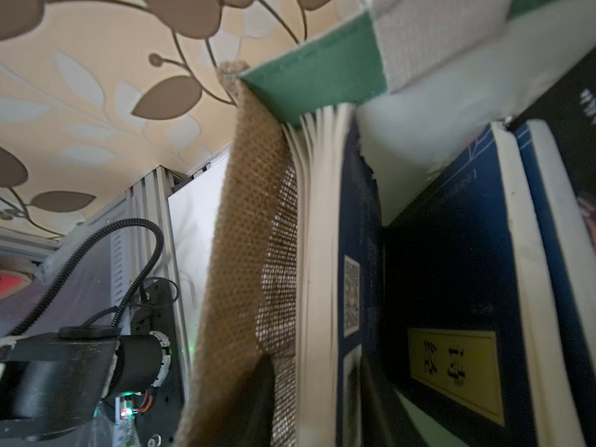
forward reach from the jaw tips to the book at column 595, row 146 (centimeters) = 4.1
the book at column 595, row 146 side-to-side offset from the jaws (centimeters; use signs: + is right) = 11.2
